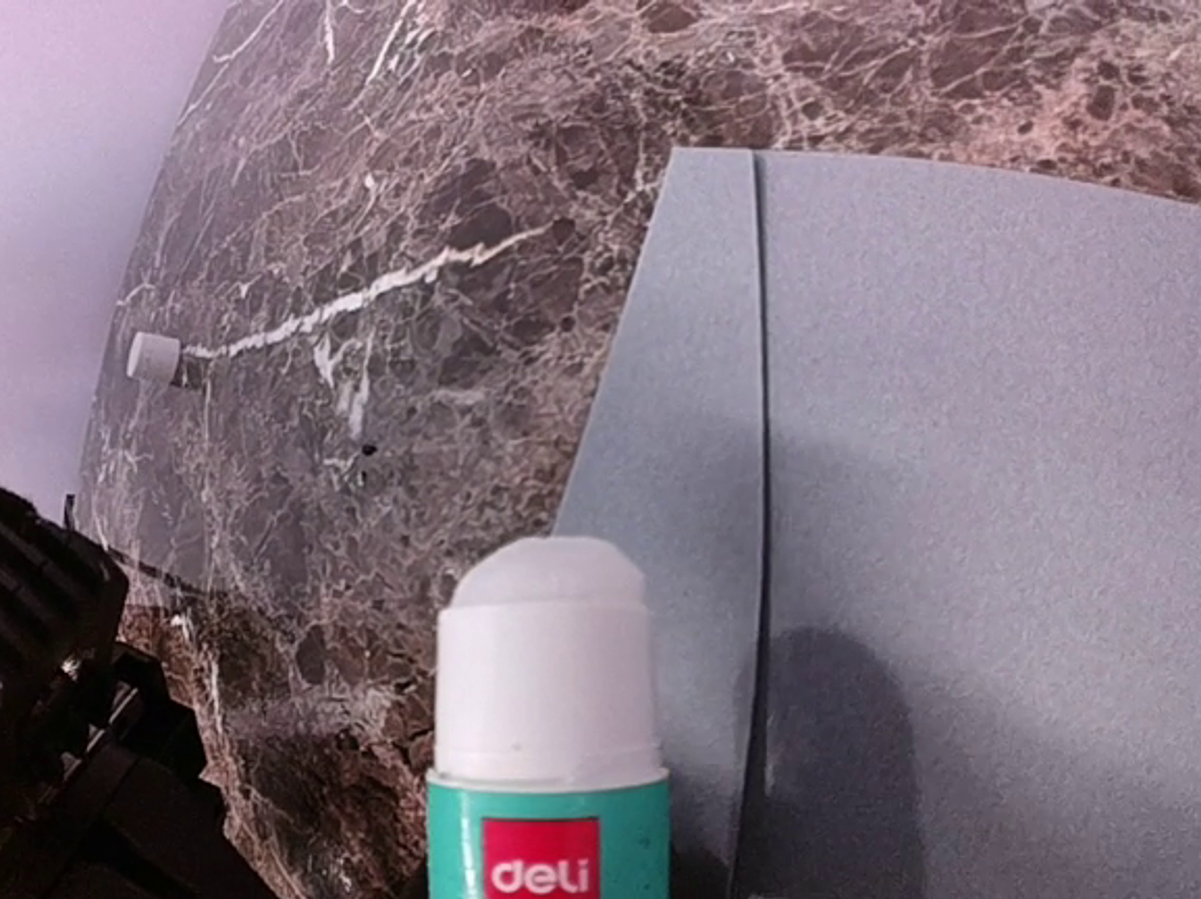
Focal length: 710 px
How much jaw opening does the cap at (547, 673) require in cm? 1.9 cm
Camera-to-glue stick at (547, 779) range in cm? 5.5 cm
